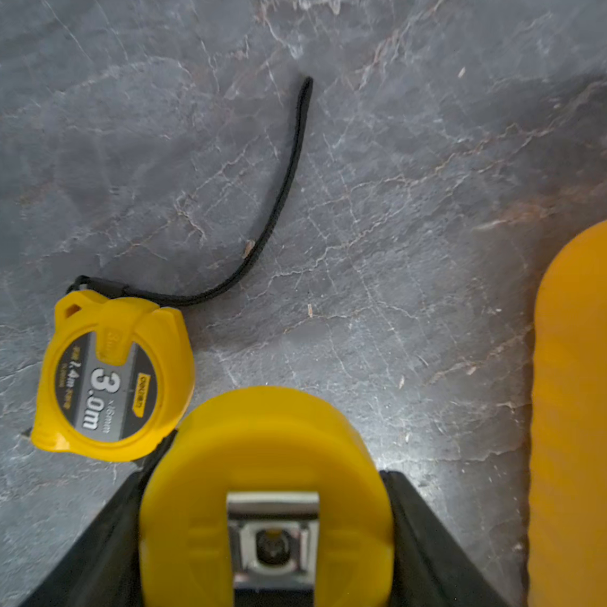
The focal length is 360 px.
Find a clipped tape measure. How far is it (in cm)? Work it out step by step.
Position in the image: (116, 369)
Endpoints: (43, 365), (192, 391)
Size in pixels = √((192 - 43)² + (391 - 365)²) = 151 px
True size ≈ 5.8 cm
Depth = focal length · true size / size in pixels = 360 · 5.8 / 151 = 13.8 cm
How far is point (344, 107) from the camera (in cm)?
16.0
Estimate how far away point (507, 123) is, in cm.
16.0
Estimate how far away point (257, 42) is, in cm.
15.8
